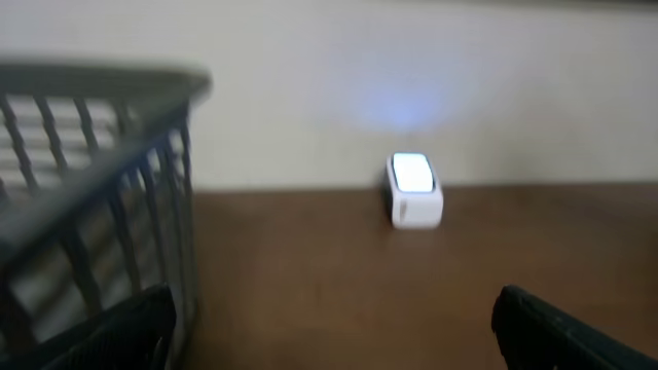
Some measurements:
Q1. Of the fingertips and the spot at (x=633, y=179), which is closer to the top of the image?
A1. the spot at (x=633, y=179)

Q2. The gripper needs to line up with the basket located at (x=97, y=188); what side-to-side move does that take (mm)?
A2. left: 97 mm

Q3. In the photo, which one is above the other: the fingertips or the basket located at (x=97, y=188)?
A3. the basket located at (x=97, y=188)

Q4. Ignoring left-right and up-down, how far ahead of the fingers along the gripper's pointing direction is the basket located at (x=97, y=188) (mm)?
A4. 52 mm

